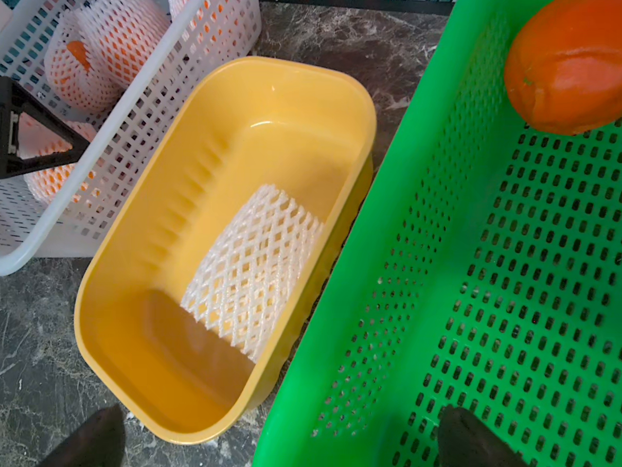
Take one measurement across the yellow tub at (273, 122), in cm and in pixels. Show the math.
Real span ≈ 24.5 cm
Opposite edges: (137, 416), (309, 65)
Span in the image = √((309 − 137)² + (416 − 65)²) = 391 px
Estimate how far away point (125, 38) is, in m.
0.351
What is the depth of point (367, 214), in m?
0.168
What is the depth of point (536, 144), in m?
0.237
